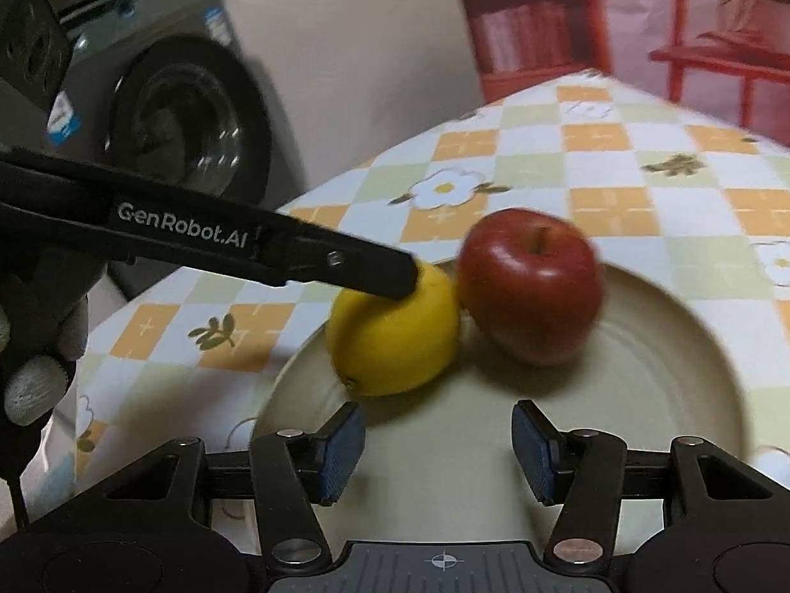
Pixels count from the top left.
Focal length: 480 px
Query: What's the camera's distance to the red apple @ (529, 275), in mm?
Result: 179
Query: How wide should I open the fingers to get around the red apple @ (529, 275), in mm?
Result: 61
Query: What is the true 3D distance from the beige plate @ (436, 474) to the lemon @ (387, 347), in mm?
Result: 55
